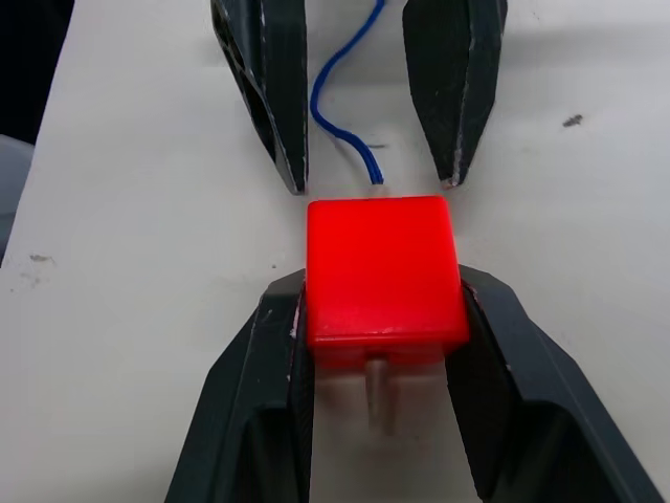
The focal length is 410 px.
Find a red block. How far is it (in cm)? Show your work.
Location: (384, 296)
Edges: (306, 285), (458, 278)
Span in the image = sqrt((458 - 306)^2 + (285 - 278)^2) = 152 px
Physical span ≈ 2.8 cm
Distance from the camera = focal length * physical span / span in the image = 410 * 2.8 / 152 = 7.6 cm
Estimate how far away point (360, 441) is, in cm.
8.7
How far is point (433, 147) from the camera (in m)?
0.102
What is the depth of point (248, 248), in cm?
11.0
